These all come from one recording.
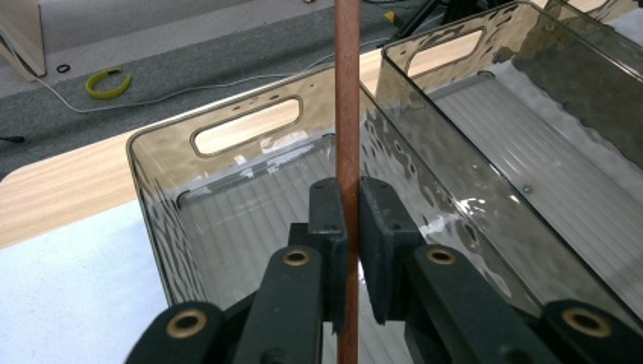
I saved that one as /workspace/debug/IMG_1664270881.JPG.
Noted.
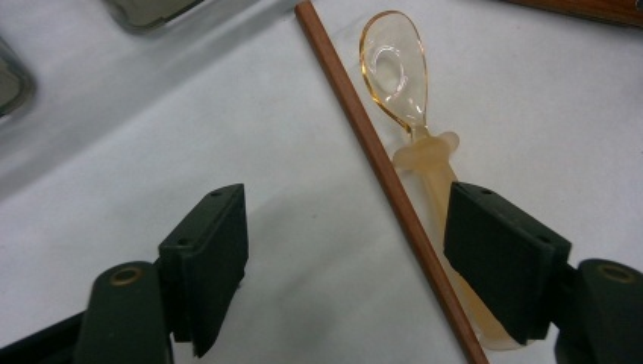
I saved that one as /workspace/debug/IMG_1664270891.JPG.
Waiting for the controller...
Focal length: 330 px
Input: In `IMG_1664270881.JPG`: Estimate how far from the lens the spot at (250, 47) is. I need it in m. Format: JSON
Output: {"answer_m": 1.432}
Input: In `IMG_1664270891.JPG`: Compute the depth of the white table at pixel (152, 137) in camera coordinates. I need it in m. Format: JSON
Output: {"answer_m": 0.121}
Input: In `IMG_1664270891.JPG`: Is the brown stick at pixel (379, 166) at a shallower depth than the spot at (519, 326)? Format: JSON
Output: {"answer": false}
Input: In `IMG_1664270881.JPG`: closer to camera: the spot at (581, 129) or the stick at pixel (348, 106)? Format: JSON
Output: {"answer": "stick at pixel (348, 106)"}
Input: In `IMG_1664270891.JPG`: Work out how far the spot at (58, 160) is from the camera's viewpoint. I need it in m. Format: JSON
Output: {"answer_m": 0.115}
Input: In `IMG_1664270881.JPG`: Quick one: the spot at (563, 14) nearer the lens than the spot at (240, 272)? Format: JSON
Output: {"answer": false}
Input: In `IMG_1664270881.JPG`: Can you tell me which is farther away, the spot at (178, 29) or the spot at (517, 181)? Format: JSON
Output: {"answer": "spot at (178, 29)"}
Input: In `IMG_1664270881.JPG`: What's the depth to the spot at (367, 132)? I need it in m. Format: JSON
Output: {"answer_m": 0.244}
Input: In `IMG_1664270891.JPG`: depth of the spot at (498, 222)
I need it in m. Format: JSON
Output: {"answer_m": 0.076}
